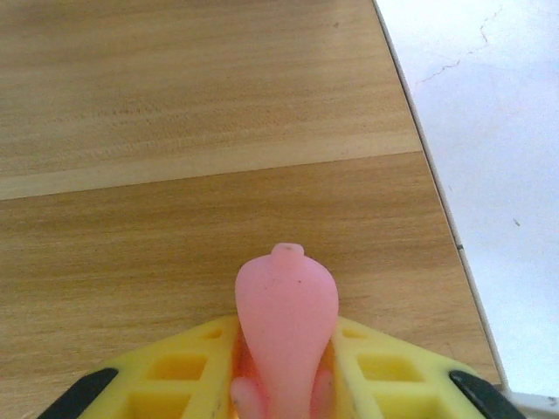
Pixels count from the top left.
the point at x=311, y=92 camera range ... 14 cm
farther from camera (the point at x=296, y=313 vs the point at x=387, y=326) ... the point at x=387, y=326
spatial distance the point at x=334, y=136 to the point at x=549, y=161 ... 29 cm
the point at x=549, y=161 depth estimate ... 31 cm
depth to the point at x=51, y=384 ... 10 cm
